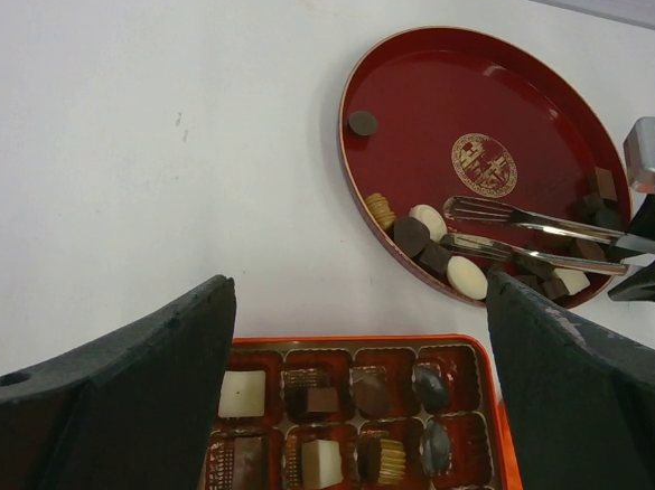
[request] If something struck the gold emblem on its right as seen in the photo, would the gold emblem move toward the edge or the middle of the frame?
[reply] the middle
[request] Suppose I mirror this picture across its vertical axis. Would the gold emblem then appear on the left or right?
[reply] left
